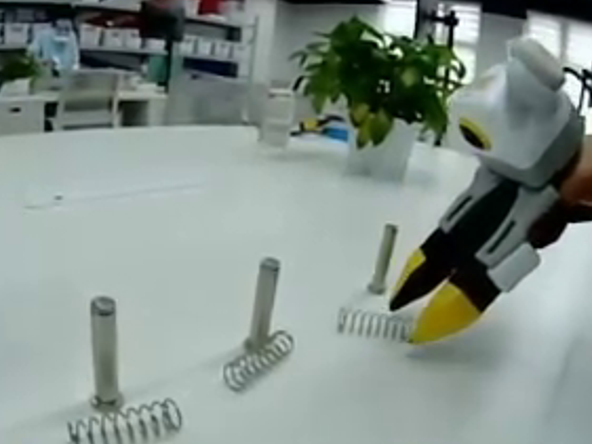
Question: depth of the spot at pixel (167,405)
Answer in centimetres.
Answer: About 19.6 cm.

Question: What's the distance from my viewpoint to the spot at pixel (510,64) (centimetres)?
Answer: About 22.6 cm.

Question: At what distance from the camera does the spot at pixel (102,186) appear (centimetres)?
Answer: About 56.8 cm.

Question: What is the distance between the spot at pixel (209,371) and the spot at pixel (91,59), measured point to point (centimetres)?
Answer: About 577.7 cm.

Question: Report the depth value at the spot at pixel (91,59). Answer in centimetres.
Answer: About 497.6 cm.

